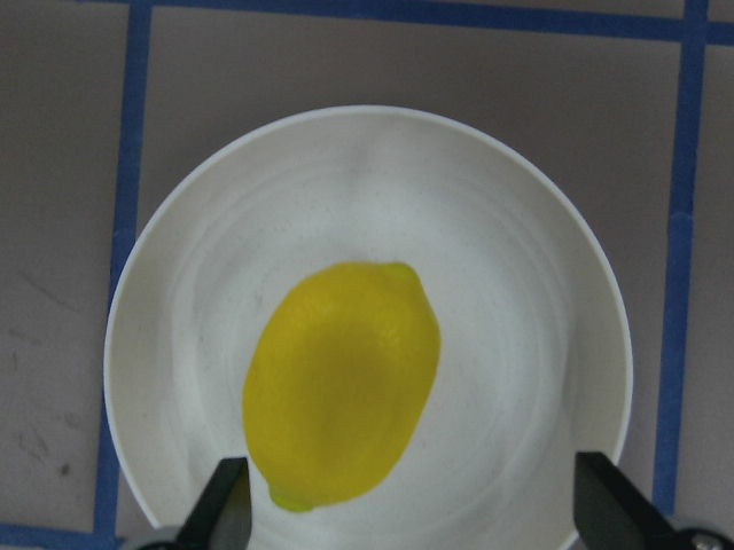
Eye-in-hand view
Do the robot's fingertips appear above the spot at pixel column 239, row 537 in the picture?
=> Yes.
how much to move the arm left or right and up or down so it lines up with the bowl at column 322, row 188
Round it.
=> Left by 0.03m, up by 0.09m.
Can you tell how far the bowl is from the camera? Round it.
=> 0.22m.
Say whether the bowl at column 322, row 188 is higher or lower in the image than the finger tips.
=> Higher.
